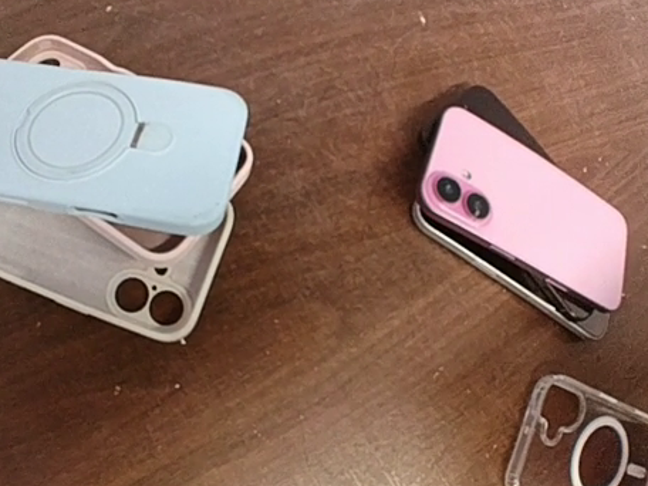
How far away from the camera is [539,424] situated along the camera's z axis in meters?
0.246

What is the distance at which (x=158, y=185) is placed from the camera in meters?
0.186

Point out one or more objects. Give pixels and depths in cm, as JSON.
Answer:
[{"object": "beige case", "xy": [61, 257], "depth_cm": 20.4}, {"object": "blue case", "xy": [81, 142], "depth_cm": 18.5}, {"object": "dark case", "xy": [489, 108], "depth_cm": 27.2}]

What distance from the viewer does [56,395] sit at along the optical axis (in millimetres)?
191

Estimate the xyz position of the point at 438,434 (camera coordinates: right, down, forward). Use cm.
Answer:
(6.0, 9.8, 23.0)

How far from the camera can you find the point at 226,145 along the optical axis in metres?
0.202

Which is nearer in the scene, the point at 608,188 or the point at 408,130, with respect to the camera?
the point at 408,130

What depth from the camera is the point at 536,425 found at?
24.5 cm

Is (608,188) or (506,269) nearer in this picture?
(506,269)

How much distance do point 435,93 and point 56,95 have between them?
0.213 metres

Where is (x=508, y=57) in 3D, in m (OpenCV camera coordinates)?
(0.130, -0.134, 0.308)

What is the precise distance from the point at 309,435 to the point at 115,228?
0.444 feet

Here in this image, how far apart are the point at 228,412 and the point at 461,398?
122 mm

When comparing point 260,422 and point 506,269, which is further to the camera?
point 506,269

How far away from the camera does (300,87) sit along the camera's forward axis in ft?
0.853

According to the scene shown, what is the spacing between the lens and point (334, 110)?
10.29 inches

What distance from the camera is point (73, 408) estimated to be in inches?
7.53

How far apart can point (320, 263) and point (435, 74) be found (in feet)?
0.480
